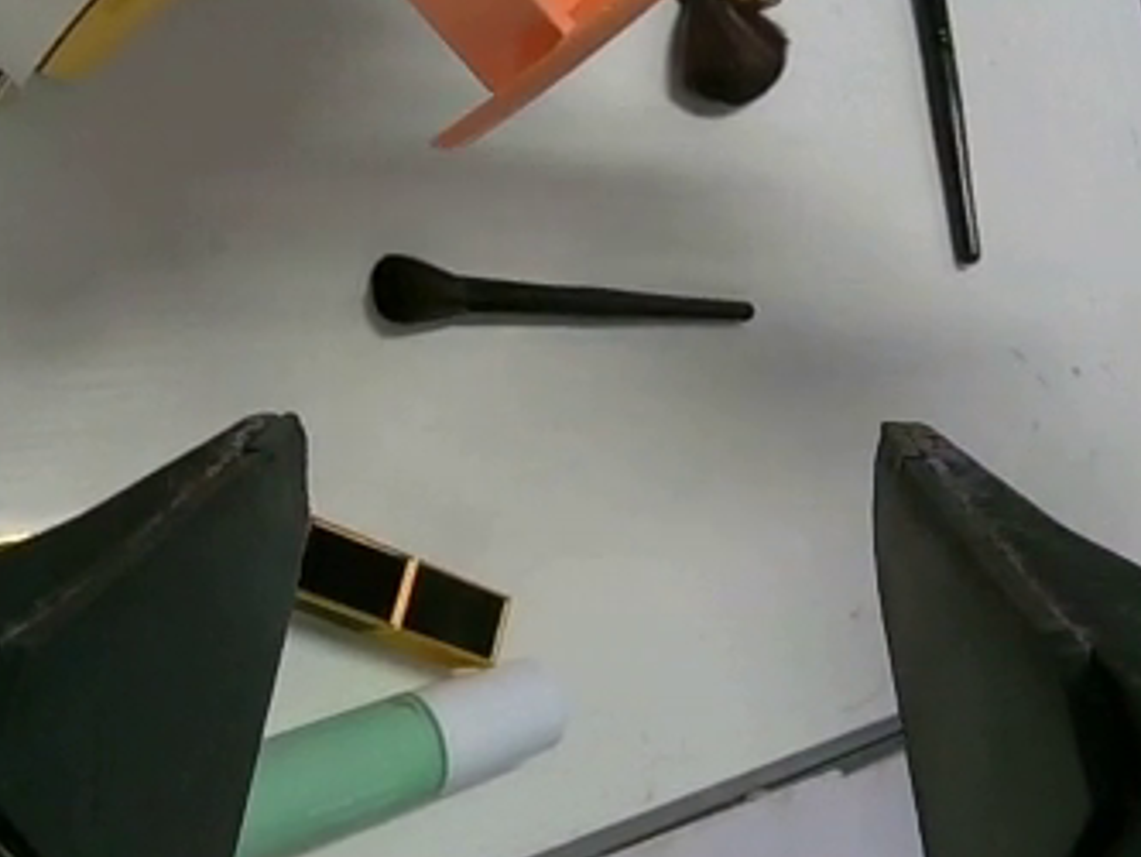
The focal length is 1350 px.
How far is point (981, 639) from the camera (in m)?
0.101
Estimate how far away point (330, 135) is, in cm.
43.7
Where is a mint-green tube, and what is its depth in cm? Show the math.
Position in the image: (340, 773)
Edges: (305, 723), (349, 832)
Size in pixels = sqrt((349 - 305)**2 + (832 - 723)**2) = 118 px
Real size ~ 3.1 cm
Depth = focal length * real size / size in pixels = 1350 * 3.1 / 118 = 35.5 cm
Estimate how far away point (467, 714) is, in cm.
39.3
